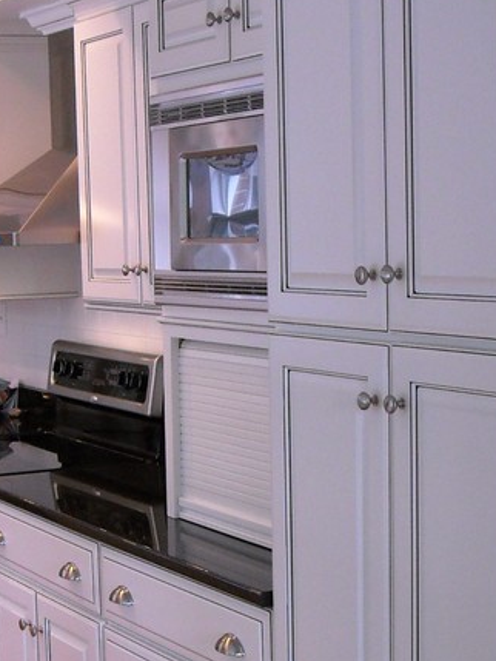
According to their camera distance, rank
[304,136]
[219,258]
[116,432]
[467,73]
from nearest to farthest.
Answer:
[467,73] < [304,136] < [219,258] < [116,432]

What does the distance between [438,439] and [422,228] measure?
1.10 ft

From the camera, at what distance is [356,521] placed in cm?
251

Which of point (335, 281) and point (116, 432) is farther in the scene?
point (116, 432)

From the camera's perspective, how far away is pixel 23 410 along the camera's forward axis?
5.17 meters

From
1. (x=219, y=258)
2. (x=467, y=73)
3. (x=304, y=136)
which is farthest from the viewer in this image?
(x=219, y=258)

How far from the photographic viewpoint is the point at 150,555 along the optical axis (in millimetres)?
3136

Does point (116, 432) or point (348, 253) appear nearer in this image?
point (348, 253)

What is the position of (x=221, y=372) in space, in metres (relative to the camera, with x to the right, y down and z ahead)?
(-0.06, 0.10, 3.39)

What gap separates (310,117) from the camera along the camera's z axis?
262 cm

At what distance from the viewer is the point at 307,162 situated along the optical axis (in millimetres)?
2637

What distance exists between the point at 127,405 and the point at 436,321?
7.07 ft

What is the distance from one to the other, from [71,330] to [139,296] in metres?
1.14

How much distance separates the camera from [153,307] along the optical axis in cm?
391

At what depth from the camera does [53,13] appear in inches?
178

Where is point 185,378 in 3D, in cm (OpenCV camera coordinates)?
(-15, 12, 353)

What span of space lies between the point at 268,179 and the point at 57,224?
1.65 m

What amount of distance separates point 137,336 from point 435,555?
2398mm

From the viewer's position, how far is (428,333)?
2.34m

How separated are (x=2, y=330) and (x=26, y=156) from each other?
88 centimetres

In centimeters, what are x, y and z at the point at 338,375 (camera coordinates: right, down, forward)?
(16, 8, 256)

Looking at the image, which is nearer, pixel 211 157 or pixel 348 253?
pixel 348 253

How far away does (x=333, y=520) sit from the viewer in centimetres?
258
